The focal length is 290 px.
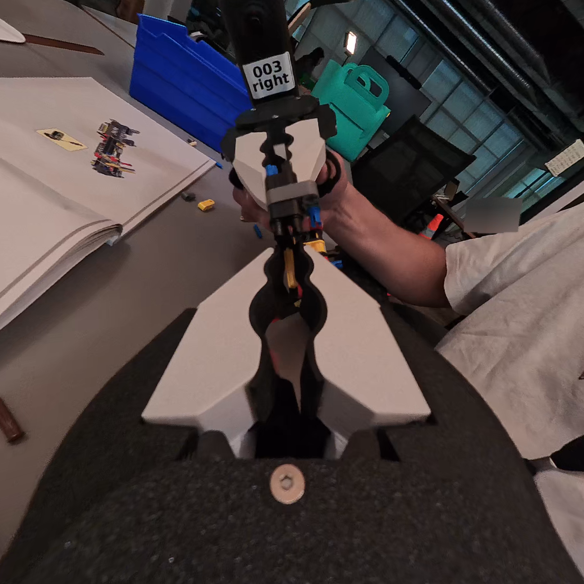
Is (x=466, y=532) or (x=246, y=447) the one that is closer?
(x=466, y=532)

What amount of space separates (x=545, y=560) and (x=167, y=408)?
2.83 inches

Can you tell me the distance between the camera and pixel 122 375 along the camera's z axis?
0.07 m

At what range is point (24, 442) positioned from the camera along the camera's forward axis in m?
0.13

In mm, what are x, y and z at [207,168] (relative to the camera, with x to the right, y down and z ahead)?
(-123, -181, 415)

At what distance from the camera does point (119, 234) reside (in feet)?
0.76

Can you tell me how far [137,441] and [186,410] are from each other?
11mm

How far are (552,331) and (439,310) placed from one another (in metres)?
0.35

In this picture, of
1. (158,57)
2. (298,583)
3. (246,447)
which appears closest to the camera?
(298,583)

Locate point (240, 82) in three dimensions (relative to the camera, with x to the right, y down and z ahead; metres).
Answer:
(-0.104, -0.429, 0.576)

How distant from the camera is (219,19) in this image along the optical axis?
4745mm

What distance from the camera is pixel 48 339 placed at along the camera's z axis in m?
0.16

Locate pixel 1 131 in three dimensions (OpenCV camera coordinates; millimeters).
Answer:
(-240, -134, 235)

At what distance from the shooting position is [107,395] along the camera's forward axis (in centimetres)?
6.9

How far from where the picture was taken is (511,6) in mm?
3706

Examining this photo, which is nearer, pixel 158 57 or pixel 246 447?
pixel 246 447

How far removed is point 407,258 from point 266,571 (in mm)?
414

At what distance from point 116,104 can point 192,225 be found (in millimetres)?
236

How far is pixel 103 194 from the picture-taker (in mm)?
255

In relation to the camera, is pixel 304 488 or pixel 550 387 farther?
pixel 550 387

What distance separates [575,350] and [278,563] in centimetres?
34.3

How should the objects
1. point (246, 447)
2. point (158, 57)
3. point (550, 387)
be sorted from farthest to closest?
point (158, 57) > point (550, 387) > point (246, 447)

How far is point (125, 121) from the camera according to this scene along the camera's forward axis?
1.209 ft
